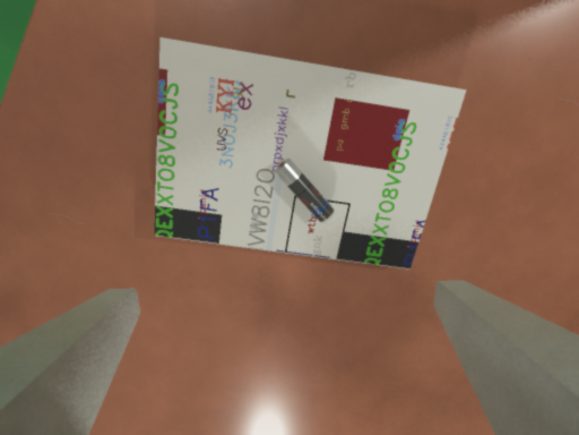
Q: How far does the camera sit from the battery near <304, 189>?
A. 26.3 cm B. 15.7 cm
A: A
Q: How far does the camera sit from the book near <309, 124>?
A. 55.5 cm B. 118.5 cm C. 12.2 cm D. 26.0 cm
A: D
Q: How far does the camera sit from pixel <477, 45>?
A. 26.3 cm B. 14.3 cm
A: A
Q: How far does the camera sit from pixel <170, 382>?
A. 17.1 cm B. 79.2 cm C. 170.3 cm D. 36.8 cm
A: D
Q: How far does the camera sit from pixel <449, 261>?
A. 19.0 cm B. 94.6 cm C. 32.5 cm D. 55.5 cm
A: C
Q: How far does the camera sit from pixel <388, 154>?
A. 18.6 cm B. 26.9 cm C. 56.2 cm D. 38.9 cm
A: B
